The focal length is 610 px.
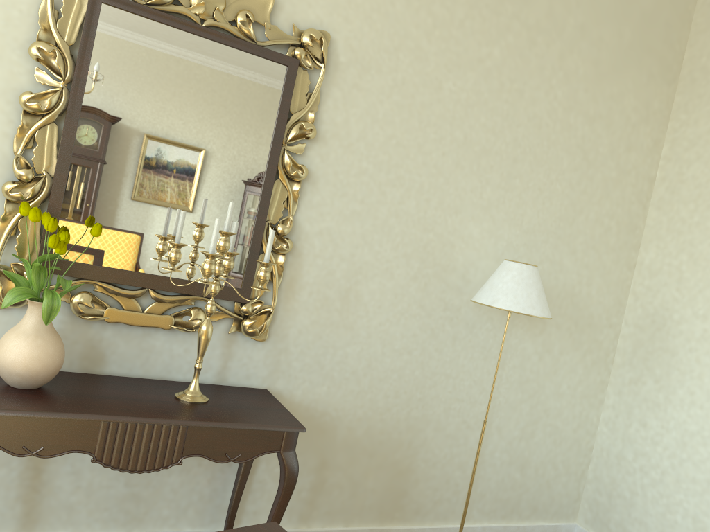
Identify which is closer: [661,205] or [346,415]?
[346,415]

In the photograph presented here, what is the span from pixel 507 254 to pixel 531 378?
0.74m

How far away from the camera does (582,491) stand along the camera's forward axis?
3717 millimetres

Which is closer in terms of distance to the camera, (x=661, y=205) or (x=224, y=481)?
(x=224, y=481)

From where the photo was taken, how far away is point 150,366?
99.2 inches

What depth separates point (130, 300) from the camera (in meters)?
2.43

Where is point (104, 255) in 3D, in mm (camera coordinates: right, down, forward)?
(-955, -41, 2342)

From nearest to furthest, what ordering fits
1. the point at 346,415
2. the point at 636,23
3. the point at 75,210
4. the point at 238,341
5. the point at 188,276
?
the point at 75,210
the point at 188,276
the point at 238,341
the point at 346,415
the point at 636,23

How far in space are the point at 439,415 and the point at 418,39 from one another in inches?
73.3

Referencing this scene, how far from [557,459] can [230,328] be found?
215 centimetres

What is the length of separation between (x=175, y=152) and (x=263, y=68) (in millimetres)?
503

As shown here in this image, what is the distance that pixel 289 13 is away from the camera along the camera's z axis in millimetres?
2584

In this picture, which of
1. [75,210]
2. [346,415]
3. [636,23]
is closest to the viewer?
[75,210]

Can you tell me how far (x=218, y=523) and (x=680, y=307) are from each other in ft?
8.66

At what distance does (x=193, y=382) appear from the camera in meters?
2.31

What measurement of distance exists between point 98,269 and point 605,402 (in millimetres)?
2941

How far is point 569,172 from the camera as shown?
3.36m

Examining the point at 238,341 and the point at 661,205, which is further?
the point at 661,205

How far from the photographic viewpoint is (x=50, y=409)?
6.27 ft

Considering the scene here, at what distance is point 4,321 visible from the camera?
7.45 feet

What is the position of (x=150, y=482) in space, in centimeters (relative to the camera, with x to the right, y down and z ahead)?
(-86, 91, 258)

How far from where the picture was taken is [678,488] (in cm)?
321

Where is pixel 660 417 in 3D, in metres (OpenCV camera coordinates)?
(1.67, 0.83, 3.37)
